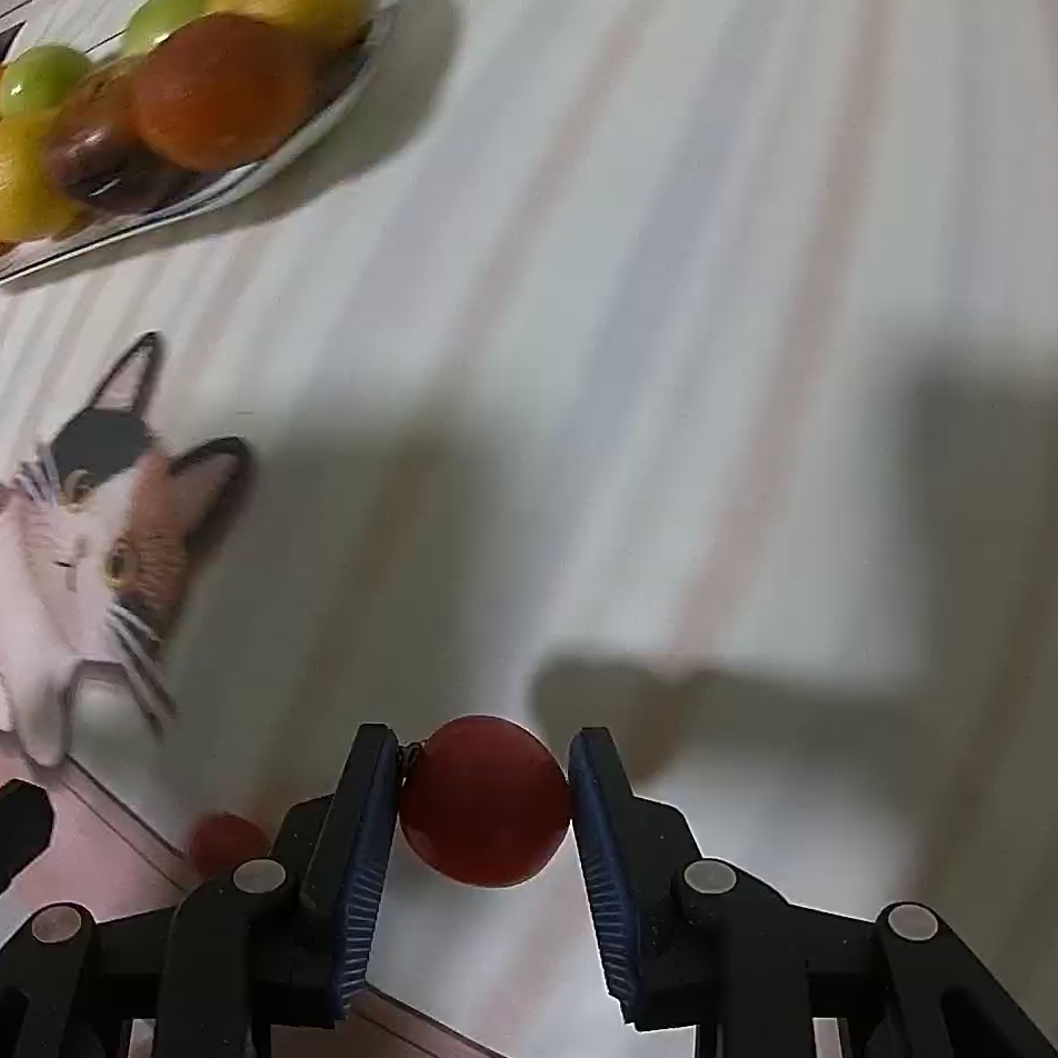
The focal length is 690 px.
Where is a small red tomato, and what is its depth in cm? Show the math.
Position in the image: (482, 800)
Edge pixels: (409, 764), (562, 841)
Span in pixels = sqrt((562 - 409)^2 + (841 - 764)^2) = 171 px
Real span: about 3.1 cm
Depth = focal length * real span / span in pixels = 690 * 3.1 / 171 = 12.5 cm
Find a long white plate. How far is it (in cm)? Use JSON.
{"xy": [308, 132], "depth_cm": 18.2}
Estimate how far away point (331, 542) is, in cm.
18.8
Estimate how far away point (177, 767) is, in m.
0.195
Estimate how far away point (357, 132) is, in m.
0.210
